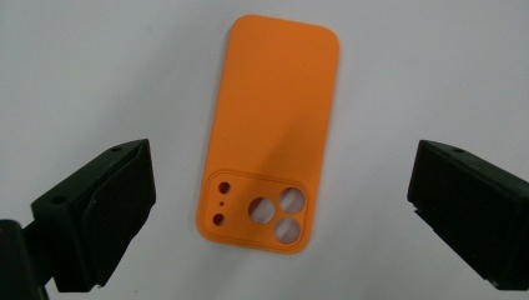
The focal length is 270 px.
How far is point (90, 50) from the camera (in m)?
0.189
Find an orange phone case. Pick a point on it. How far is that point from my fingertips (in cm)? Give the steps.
Where the fingertips would meet: pixel (289, 165), depth ≈ 11.2 cm
Orange phone case: pixel (268, 131), depth ≈ 17.6 cm
Ahead = object depth - fingertip depth = 17.6 - 11.2 = 6.4 cm
Right of the fingertips ≈ -0.7 cm
Down from the fingertips ≈ -1.8 cm
Total distance = √(ahead² + right² + down²) = √(6.4² + (-0.7)² + (-1.8)²) = 6.7 cm
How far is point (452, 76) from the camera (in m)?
0.192
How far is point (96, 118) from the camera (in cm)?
18.6
